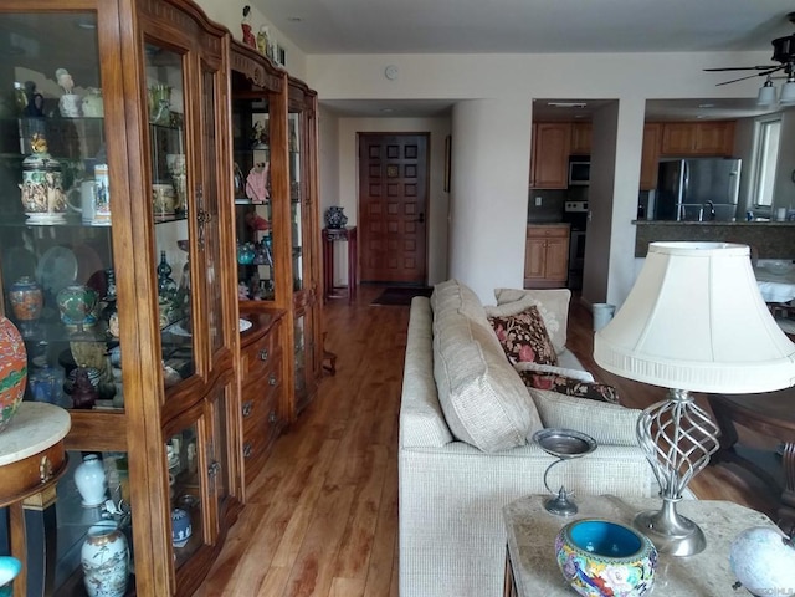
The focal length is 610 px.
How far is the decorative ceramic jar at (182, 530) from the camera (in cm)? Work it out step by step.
Edges: (180, 508), (182, 547)
Real size: about 13.3 cm
Size in pixels = sqrt((182 - 180)^2 + (547 - 508)^2) = 39 px
Depth = focal length * real size / size in pixels = 610 * 13.3 / 39 = 208.0 cm
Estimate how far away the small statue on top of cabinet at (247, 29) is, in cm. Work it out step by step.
Edges: (246, 4), (252, 48)
Real size: about 27.6 cm
Size in pixels = sqrt((252 - 246)^2 + (48 - 4)^2) = 44 px
Depth = focal length * real size / size in pixels = 610 * 27.6 / 44 = 382.6 cm
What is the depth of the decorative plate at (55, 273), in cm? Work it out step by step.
Edges: (56, 245), (56, 293)
Real size: about 14.7 cm
Size in pixels = 293 - 245 = 48 px
Depth = focal length * real size / size in pixels = 610 * 14.7 / 48 = 186.8 cm
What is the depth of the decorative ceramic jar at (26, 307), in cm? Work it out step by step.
Edges: (20, 277), (35, 333)
Real size: about 17.4 cm
Size in pixels = sqrt((35 - 20)^2 + (333 - 277)^2) = 58 px
Depth = focal length * real size / size in pixels = 610 * 17.4 / 58 = 183.0 cm
